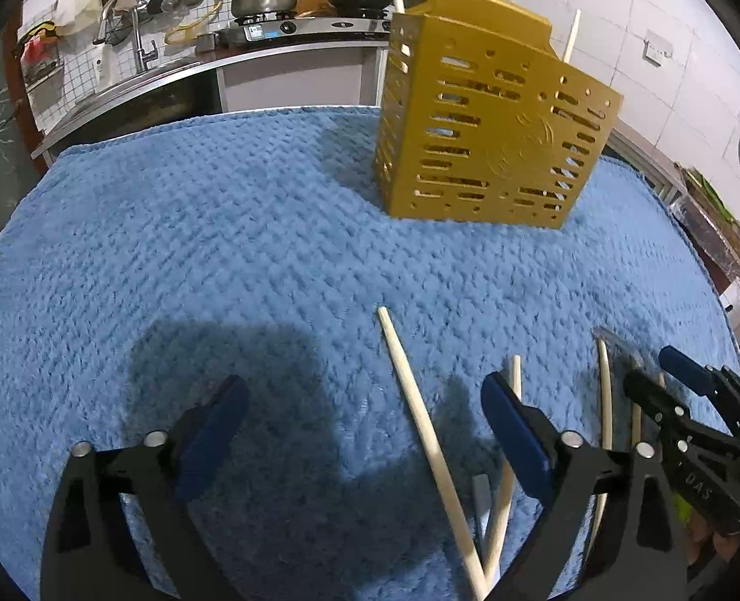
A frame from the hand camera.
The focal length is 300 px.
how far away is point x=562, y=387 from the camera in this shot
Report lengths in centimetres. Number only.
13.4

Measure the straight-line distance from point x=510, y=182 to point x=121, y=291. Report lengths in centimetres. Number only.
25.8

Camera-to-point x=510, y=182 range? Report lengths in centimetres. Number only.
17.3

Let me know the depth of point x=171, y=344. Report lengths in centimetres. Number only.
12.6

